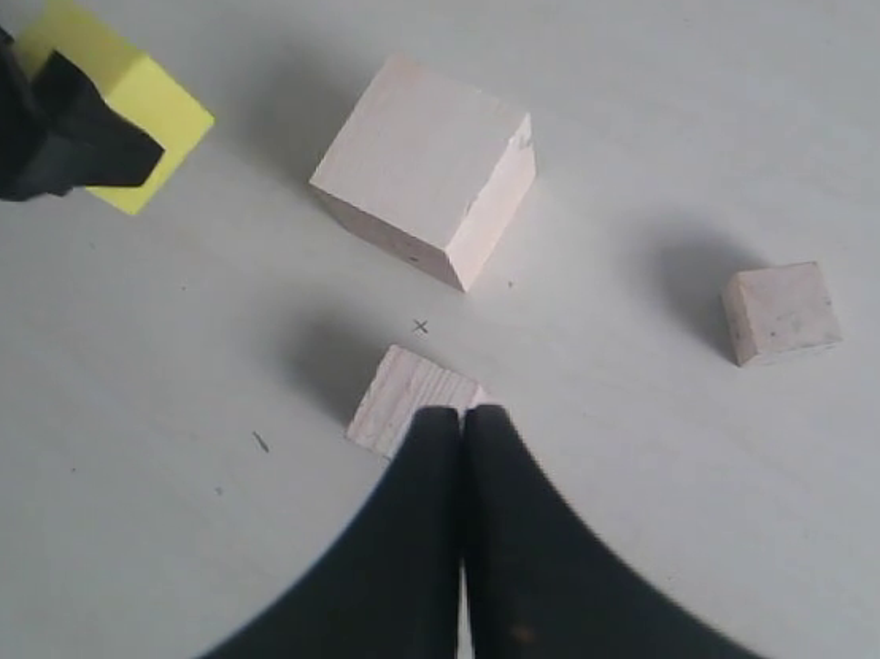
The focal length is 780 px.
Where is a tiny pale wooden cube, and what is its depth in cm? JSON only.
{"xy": [780, 313], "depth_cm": 36.8}
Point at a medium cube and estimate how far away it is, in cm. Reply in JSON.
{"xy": [410, 381], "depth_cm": 37.4}
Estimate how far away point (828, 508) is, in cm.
37.6
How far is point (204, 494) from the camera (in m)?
0.423
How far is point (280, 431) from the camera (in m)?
0.427
